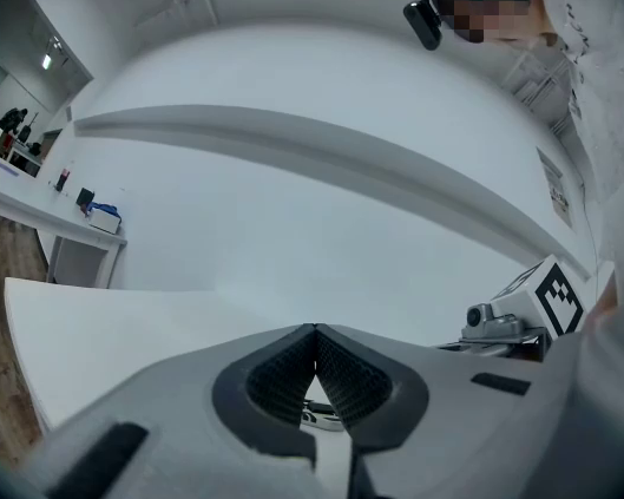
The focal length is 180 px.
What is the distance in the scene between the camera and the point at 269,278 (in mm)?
636

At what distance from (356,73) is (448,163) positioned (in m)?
0.561

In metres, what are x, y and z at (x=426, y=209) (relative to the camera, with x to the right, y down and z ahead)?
(0.511, -0.174, 0.701)

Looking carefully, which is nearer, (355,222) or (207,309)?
(207,309)

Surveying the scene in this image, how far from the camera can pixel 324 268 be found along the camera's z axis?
2.158 feet

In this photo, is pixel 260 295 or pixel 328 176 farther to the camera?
pixel 328 176

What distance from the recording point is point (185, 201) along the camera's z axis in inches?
27.20

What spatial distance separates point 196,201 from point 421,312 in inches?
42.14

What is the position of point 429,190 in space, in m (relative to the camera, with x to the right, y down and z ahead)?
(0.549, -0.269, 0.711)

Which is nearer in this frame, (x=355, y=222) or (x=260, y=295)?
(x=260, y=295)

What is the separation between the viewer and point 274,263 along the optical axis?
648mm

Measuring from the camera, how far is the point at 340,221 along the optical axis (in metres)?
0.690

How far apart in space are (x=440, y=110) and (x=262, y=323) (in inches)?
42.24

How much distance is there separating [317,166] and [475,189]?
0.707 metres

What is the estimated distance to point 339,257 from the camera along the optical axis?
26.27 inches

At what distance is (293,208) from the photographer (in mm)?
694

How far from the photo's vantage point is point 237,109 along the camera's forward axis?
0.610 meters

